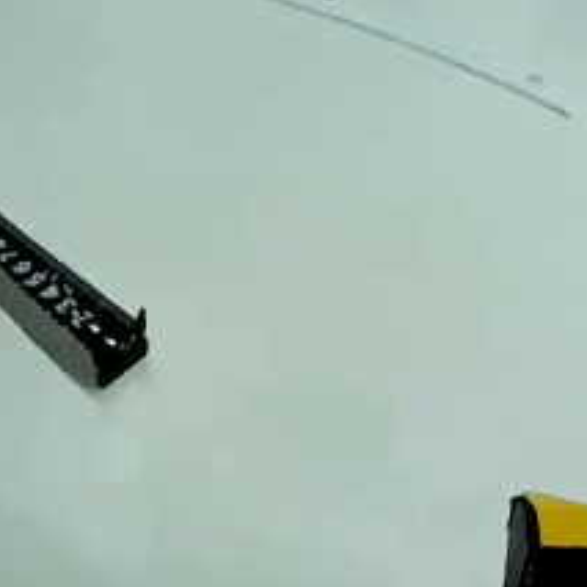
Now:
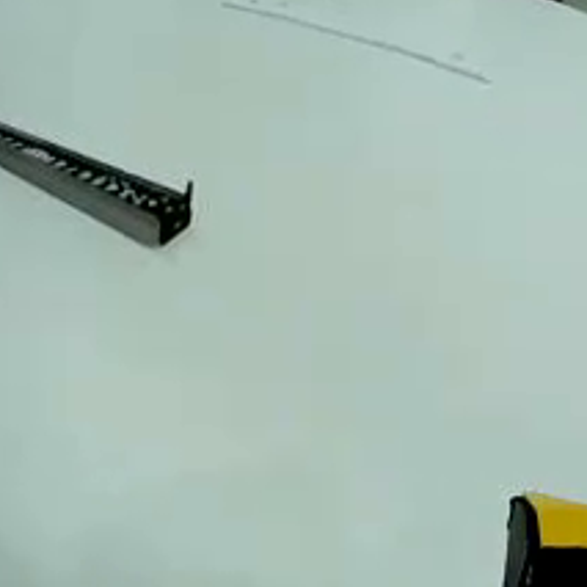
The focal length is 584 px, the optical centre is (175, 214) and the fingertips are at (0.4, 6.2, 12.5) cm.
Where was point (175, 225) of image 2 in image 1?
[123, 363]
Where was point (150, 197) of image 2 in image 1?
[94, 316]
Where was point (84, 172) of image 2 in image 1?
[22, 261]
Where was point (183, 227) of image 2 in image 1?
[136, 360]
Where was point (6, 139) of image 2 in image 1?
out of view
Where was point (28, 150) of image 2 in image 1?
out of view
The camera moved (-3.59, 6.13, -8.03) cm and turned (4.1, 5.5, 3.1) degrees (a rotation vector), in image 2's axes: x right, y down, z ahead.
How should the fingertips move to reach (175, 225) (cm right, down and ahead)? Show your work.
Match in image 1: (123, 363)
Lens distortion: small
Corrected for the turn = (123, 363) rotated by (-4.1, -5.5, -3.1) degrees = (74, 415)
Disparity in y = 415 − 225 = 190 px
Pixels from centre = 415 − 214 = 201 px
Depth = (focal length × move down − pixels from centre × move ahead) ÷ disparity = (584 × 6.13 − 201 × (-8.03)) ÷ 190 = (3579.92 − (-1614.03)) ÷ 190 = 5193.95 ÷ 190 = 27.3 cm
Right of the camera = (x − centre x) × depth ÷ focal length = (175 − 175) × 27.3 ÷ 584 = 0.0 cm
Down from the camera = (y − centre y) × depth ÷ focal length = (225 − 214) × 27.3 ÷ 584 = 0.5 cm
From the fingertips = (right, down, depth) − fingertips = (0.0, 0.5, 27.3) − (0.4, 6.2, 12.5) = (-0.4, -5.7, 14.8) cm
Would the fingertips close on that exact spot? no
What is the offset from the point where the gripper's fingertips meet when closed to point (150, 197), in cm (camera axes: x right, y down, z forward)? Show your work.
Match in image 1: (94, 316)
Lens distortion: small
Corrected for the turn = (94, 316) rotated by (-4.1, -5.5, -3.1) degrees = (41, 368)
Disparity in y = 368 − 197 = 171 px
Pixels from centre = 368 − 214 = 154 px
Depth = (focal length × move down − pixels from centre × move ahead) ÷ disparity = (584 × 6.13 − 154 × (-8.03)) ÷ 171 = (3579.92 − (-1236.62)) ÷ 171 = 4816.54 ÷ 171 = 28.2 cm
Right of the camera = (x − centre x) × depth ÷ focal length = (150 − 175) × 28.2 ÷ 584 = -1.2 cm
Down from the camera = (y − centre y) × depth ÷ focal length = (197 − 214) × 28.2 ÷ 584 = -0.8 cm
From the fingertips = (right, down, depth) − fingertips = (-1.2, -0.8, 28.2) − (0.4, 6.2, 12.5) = (-1.6, -7.0, 15.7) cm
Would the fingertips close on that exact spot? no
